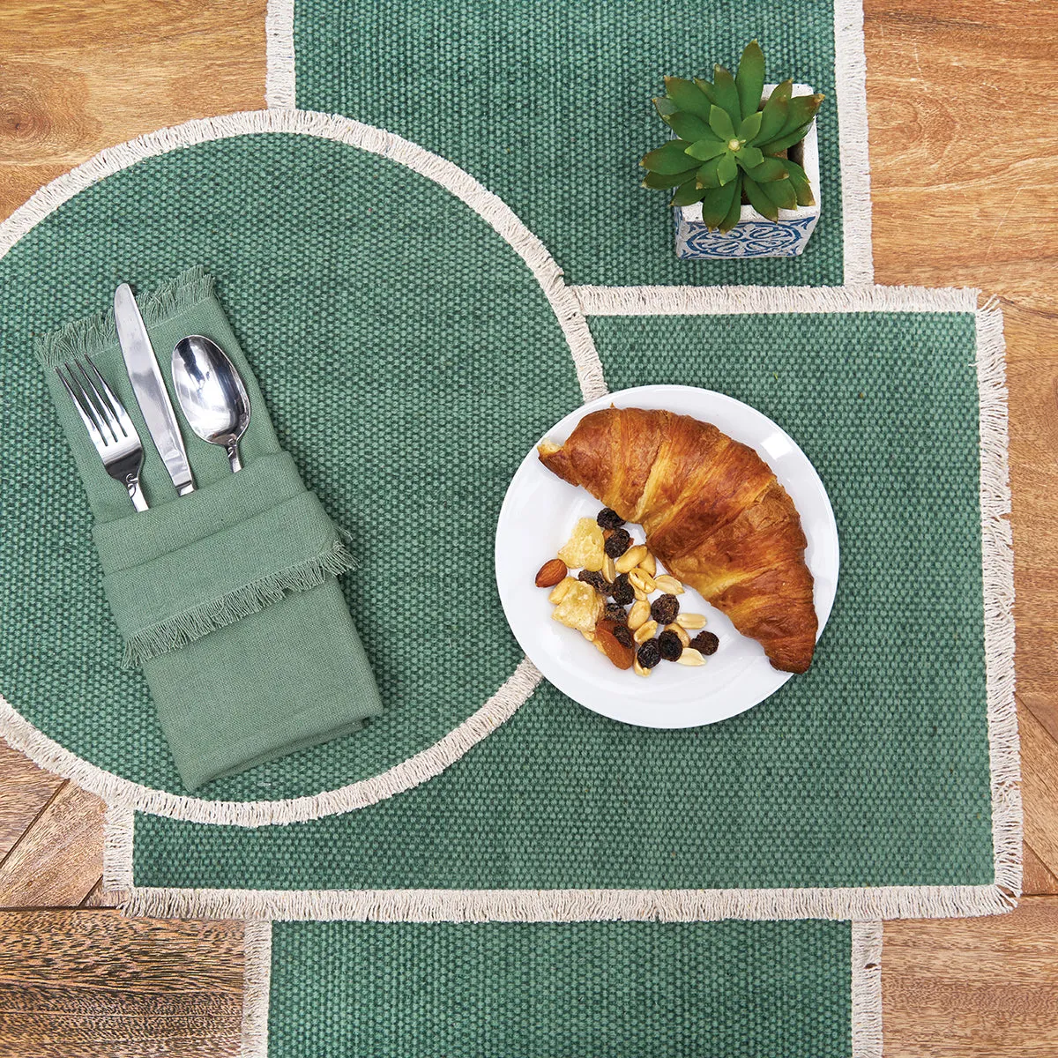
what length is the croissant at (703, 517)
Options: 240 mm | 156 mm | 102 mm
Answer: 156 mm
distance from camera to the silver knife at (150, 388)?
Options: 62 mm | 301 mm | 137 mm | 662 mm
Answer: 662 mm
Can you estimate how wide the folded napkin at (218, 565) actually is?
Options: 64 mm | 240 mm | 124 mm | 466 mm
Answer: 124 mm
